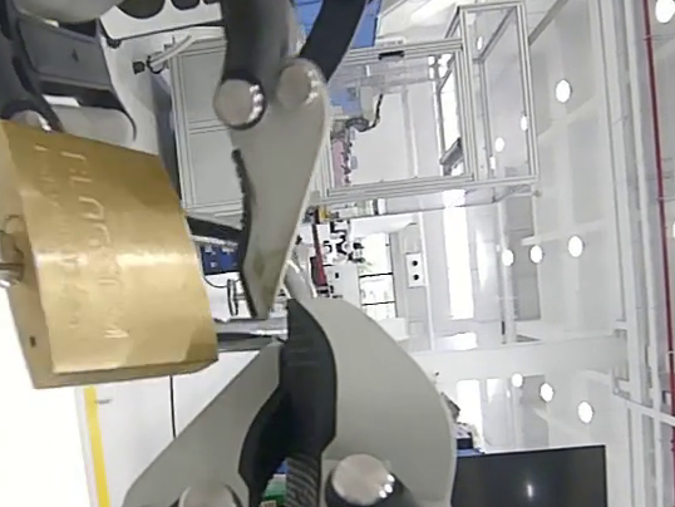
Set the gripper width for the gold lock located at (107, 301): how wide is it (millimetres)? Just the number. 34
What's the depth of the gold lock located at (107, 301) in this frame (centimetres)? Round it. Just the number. 11
